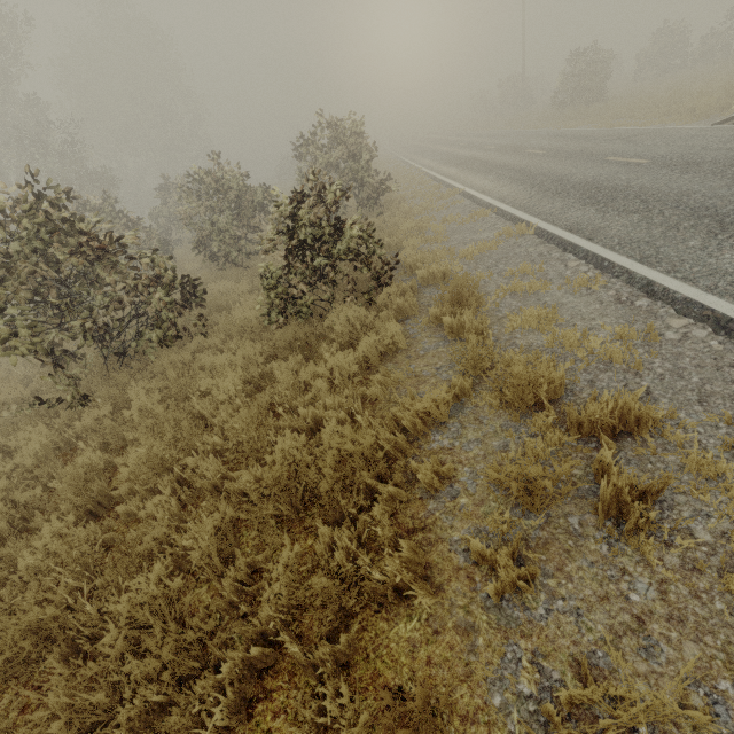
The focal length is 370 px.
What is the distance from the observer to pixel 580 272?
5.99 m

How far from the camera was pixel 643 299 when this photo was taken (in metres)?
4.89

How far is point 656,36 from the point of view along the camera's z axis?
26797mm

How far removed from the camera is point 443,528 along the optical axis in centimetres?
312

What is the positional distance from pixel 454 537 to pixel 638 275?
15.5 ft

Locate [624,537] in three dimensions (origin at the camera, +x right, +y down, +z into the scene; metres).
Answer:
(1.84, 1.22, 2.62)

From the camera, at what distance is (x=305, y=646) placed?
276 centimetres

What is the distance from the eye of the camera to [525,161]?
13.9 m

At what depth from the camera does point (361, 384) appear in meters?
5.38

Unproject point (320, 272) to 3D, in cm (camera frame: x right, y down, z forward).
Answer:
(-89, -181, 704)

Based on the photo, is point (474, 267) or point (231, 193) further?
point (231, 193)

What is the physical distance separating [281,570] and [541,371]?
2.97 metres

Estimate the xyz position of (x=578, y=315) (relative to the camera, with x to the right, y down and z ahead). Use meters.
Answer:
(2.91, -0.70, 5.04)

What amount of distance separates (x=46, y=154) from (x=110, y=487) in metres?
26.1

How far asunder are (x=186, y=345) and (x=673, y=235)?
8887 millimetres

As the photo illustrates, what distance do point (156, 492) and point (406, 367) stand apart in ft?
11.6

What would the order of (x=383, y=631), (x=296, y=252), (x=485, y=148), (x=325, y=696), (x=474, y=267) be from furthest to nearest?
1. (x=485, y=148)
2. (x=474, y=267)
3. (x=296, y=252)
4. (x=383, y=631)
5. (x=325, y=696)

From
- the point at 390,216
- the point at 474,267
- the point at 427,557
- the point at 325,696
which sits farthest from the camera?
the point at 390,216

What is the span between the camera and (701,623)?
2.14m

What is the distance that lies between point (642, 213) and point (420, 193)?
10.3 meters

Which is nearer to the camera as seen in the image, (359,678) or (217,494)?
(359,678)

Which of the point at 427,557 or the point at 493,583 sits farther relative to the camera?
the point at 427,557

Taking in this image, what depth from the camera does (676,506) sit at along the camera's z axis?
2.70m
